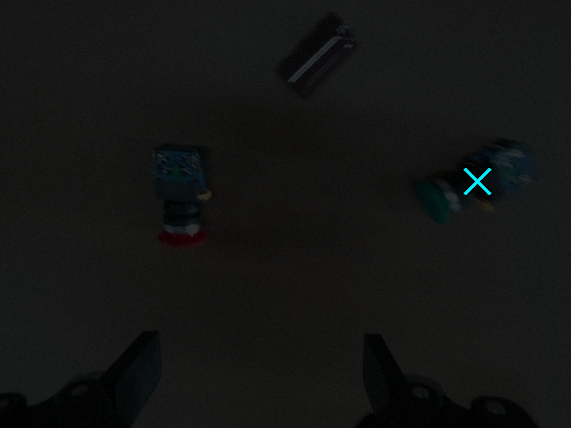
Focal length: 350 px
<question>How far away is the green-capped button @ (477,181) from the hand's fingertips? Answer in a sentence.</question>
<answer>The fingertips are 20.0 cm from the green-capped button @ (477,181).</answer>
